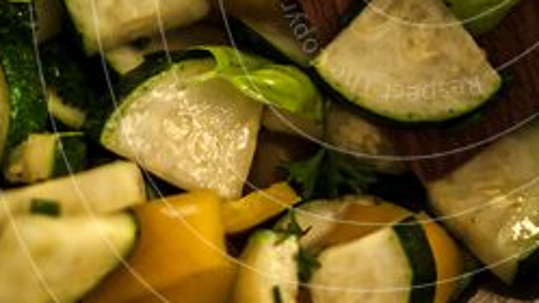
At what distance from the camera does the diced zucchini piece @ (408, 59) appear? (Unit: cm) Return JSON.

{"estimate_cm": 36.6}

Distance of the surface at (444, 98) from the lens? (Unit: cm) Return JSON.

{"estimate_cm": 36.5}

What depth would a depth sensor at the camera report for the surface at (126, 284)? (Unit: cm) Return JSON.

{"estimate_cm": 34.8}

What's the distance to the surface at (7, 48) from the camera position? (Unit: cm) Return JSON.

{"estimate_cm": 36.7}

